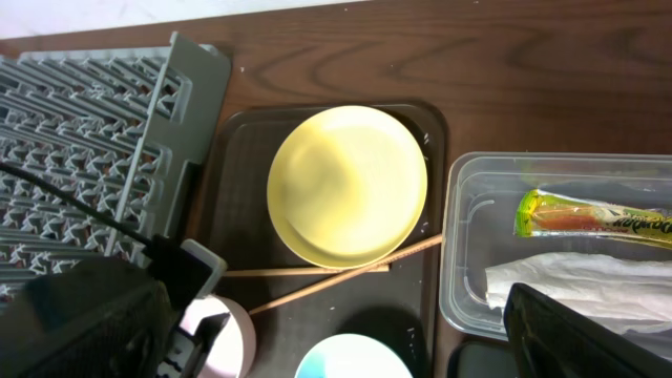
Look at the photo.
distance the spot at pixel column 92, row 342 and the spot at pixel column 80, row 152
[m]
0.606 m
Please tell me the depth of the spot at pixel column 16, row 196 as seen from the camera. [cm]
57.2 cm
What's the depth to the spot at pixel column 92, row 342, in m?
0.066 m
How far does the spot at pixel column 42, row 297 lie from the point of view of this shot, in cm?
17.4 cm
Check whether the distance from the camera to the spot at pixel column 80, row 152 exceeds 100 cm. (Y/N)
N
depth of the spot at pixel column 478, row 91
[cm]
37.2 cm
